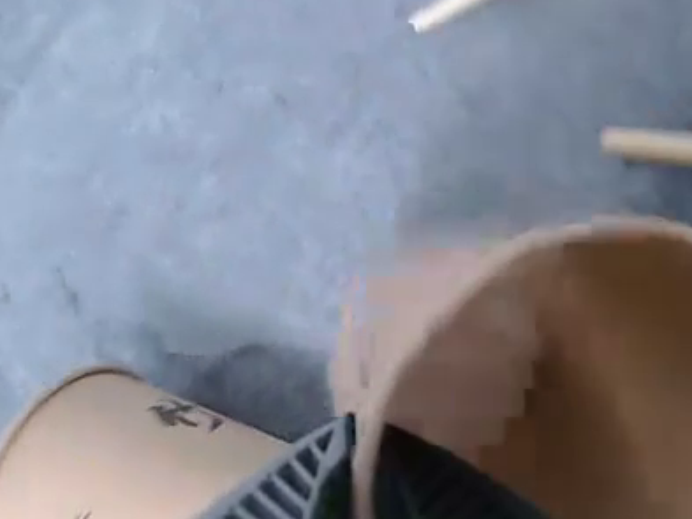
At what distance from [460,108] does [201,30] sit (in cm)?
9.6

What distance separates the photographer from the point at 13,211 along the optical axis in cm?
31.3

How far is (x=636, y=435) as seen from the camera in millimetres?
156

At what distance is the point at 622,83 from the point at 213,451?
0.139 meters

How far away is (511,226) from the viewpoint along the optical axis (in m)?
0.211

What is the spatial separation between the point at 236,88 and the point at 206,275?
0.060 m

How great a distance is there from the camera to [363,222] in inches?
9.25

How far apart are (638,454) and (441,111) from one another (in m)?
0.110

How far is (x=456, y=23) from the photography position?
0.220 m

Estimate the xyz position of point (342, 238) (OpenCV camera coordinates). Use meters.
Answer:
(-0.001, -0.006, 0.239)

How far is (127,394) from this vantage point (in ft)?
0.734

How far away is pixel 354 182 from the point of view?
0.237 metres

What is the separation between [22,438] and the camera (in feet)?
0.694

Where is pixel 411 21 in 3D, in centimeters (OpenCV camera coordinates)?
(1.9, -6.7, 22.7)

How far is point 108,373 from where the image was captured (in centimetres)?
23.5

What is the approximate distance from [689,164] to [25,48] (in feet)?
0.787

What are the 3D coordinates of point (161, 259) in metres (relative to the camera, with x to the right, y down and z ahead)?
(-0.062, 0.000, 0.275)

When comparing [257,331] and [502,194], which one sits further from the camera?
[257,331]

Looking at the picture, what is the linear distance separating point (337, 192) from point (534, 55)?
6.9cm

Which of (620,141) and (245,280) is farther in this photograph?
(245,280)

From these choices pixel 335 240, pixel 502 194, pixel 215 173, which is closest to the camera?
pixel 502 194

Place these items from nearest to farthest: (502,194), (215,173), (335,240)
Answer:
(502,194) → (335,240) → (215,173)
